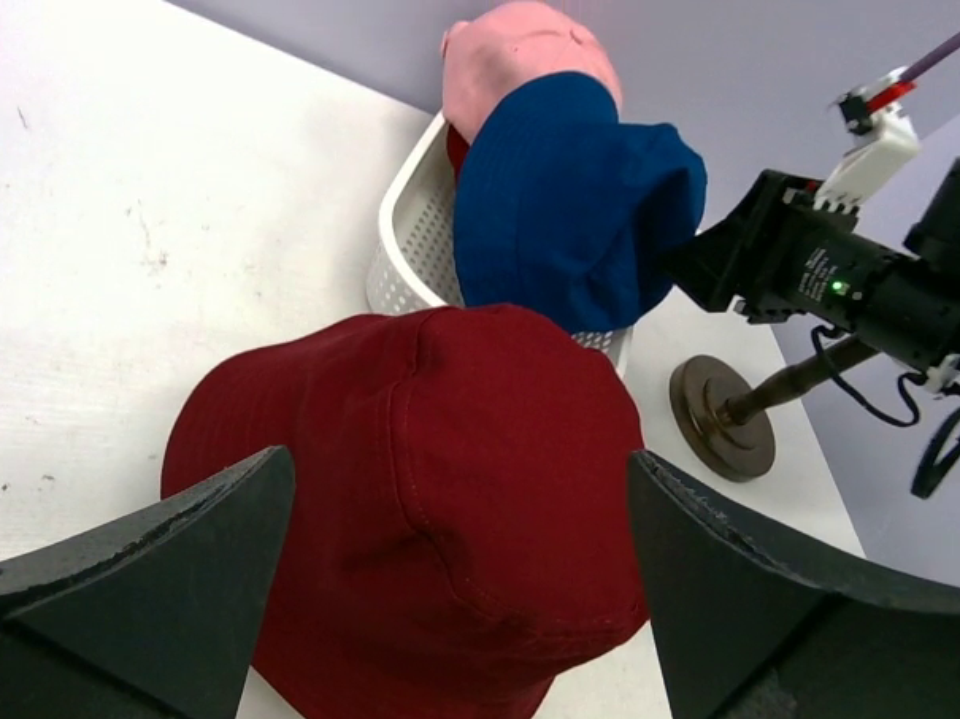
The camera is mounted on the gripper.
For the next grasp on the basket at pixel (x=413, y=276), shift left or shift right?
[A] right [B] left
[B]
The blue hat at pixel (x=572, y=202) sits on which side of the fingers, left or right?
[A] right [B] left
[A]
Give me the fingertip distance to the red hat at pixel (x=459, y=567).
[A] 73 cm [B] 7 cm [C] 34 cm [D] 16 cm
[B]
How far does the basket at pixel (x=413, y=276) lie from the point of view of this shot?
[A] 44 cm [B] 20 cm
[A]
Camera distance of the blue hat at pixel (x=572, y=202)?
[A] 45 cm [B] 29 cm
[A]
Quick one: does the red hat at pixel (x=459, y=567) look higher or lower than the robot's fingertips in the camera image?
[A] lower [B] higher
[A]
